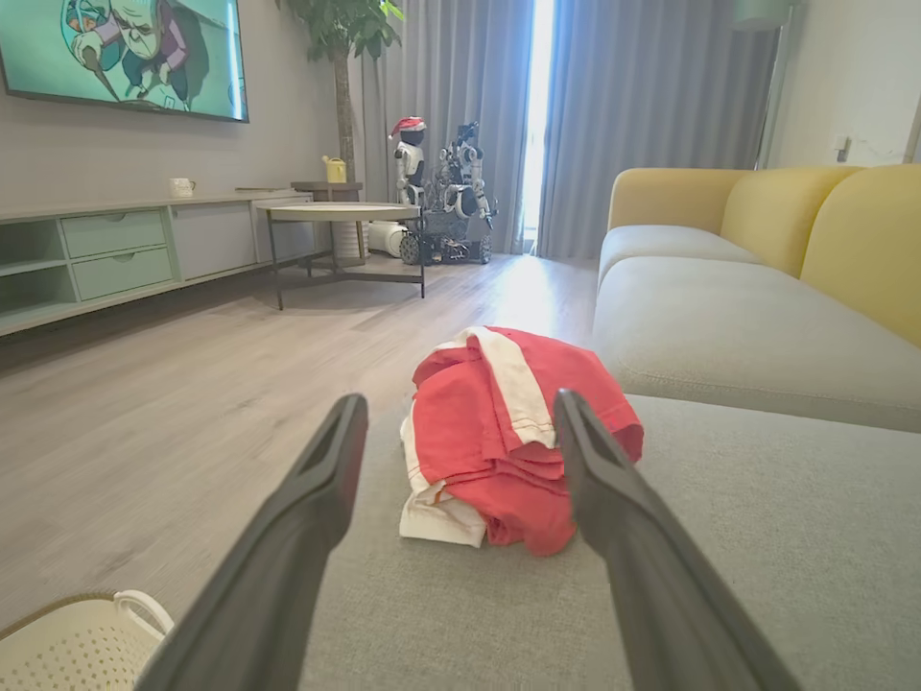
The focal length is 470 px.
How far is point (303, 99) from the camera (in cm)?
314.6
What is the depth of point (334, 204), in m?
2.456
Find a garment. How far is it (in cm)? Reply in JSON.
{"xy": [484, 462], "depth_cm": 31.4}
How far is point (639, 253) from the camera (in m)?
1.801
